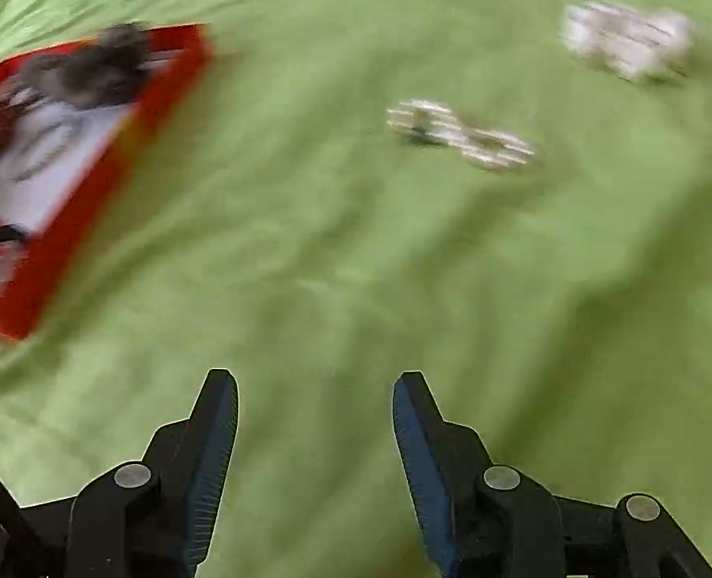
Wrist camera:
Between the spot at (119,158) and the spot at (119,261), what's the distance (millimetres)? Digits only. 75
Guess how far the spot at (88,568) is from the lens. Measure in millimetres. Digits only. 54
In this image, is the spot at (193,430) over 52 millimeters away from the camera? Yep.
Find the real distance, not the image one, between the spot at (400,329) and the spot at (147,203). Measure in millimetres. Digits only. 160
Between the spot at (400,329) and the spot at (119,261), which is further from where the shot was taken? spot at (119,261)
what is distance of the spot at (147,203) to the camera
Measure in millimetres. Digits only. 252
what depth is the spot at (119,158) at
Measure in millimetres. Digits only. 260
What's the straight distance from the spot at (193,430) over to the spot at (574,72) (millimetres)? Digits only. 301
